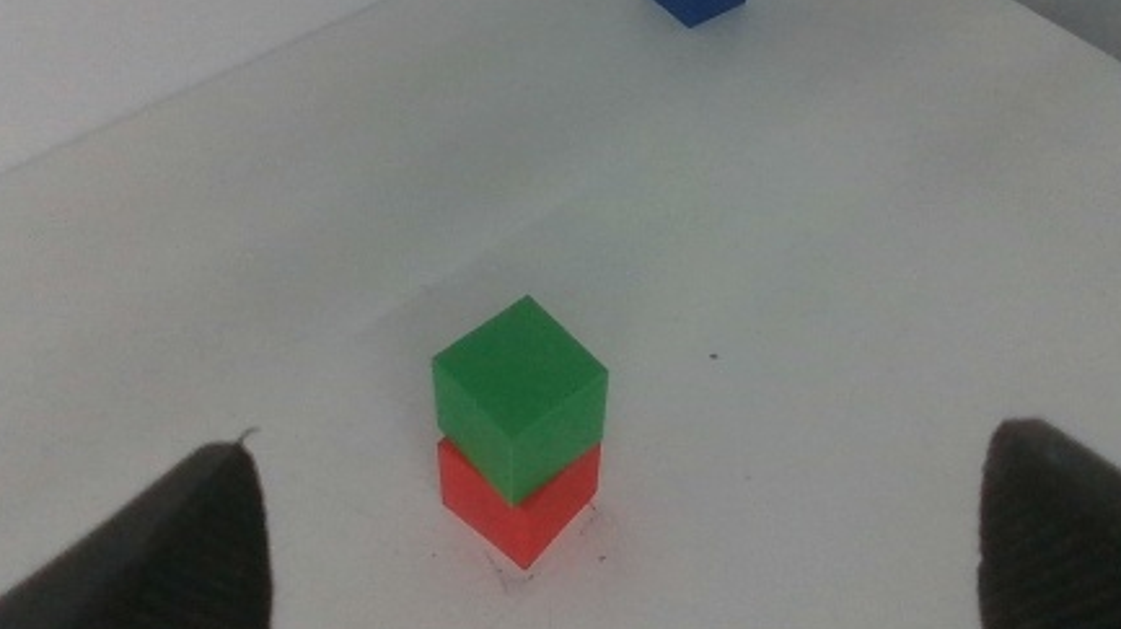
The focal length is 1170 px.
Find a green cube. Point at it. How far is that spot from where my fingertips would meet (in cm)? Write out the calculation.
Where the fingertips would meet: at (634, 504), depth ≈ 11.9 cm
Green cube: at (519, 376), depth ≈ 45.2 cm
Ahead = object depth - fingertip depth = 45.2 - 11.9 = 33.3 cm
Right of the fingertips ≈ -3.4 cm
Down from the fingertips ≈ 3.1 cm
Distance = √(ahead² + right² + down²) = √(33.3² + (-3.4)² + 3.1²) = 33.6 cm
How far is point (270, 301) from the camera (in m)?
0.599
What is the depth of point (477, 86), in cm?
70.5
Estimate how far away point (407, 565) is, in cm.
50.5
